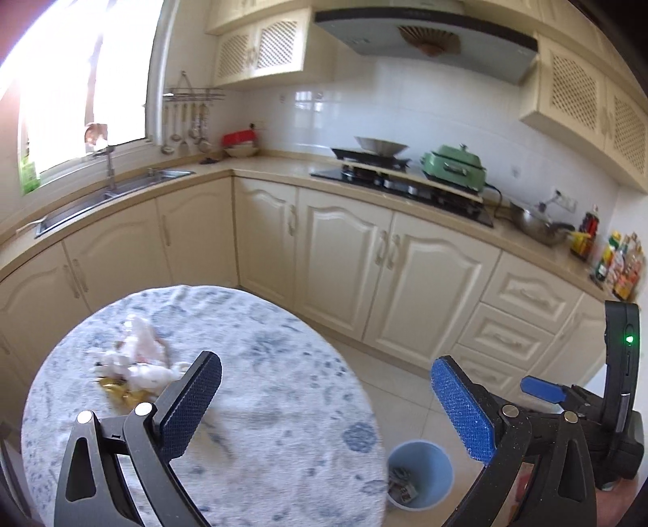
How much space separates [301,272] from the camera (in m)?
1.239

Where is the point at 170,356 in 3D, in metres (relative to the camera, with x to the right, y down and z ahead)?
(-0.223, 0.102, 0.313)

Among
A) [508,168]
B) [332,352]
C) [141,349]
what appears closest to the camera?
[141,349]

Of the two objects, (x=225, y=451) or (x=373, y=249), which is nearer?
(x=225, y=451)

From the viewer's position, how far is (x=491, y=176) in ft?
3.487

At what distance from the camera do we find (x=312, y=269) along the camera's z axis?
1200 millimetres

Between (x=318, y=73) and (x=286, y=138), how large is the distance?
54.5 cm

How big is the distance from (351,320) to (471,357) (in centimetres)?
60.6

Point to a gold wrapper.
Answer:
(118, 391)

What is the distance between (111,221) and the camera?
665 mm

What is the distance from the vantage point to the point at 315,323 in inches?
54.13

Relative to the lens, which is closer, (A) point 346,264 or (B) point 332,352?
(B) point 332,352

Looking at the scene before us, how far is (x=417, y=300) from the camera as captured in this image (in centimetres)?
101.5

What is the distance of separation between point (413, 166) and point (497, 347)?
38.28 inches

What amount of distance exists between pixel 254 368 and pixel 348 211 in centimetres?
78.3

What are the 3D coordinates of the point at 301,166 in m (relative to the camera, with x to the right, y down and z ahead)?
(-0.124, -0.633, 1.258)

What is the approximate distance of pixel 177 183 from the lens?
2.886ft

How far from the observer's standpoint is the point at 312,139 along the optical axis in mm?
1448
